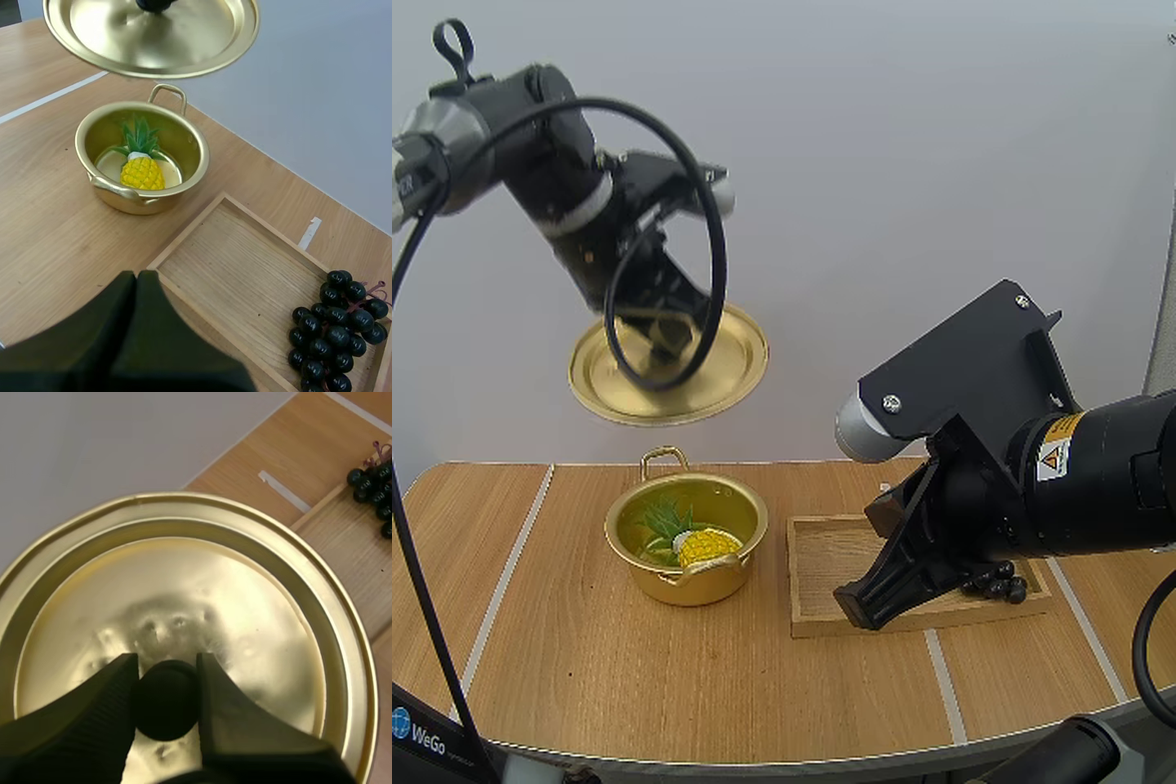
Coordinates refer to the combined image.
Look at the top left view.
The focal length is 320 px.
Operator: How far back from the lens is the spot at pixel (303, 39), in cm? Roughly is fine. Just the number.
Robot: 41
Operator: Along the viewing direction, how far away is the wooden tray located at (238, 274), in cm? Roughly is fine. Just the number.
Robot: 38
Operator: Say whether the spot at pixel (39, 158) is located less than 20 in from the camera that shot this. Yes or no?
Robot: yes
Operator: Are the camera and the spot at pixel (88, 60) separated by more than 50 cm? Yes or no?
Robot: no
